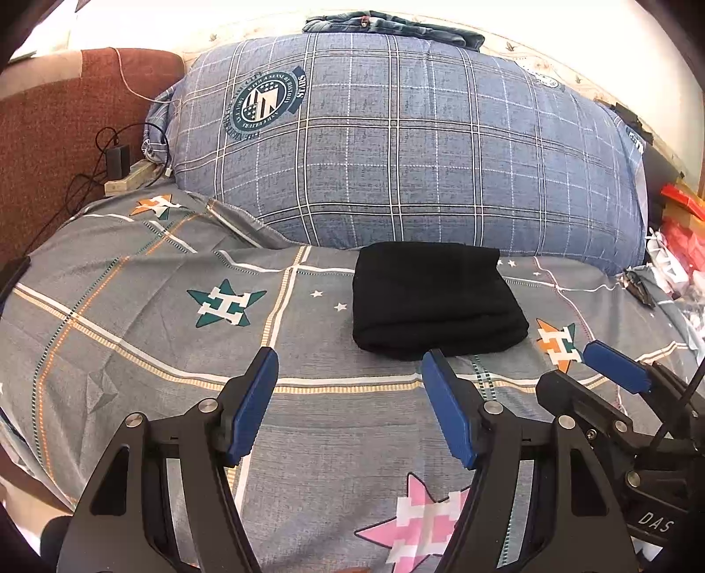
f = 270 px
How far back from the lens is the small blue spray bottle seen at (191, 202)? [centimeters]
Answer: Not visible.
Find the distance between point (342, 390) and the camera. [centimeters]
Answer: Around 24.3cm.
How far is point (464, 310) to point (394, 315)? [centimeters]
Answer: Around 7.2cm.
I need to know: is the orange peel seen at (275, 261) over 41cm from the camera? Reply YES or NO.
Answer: Not found.
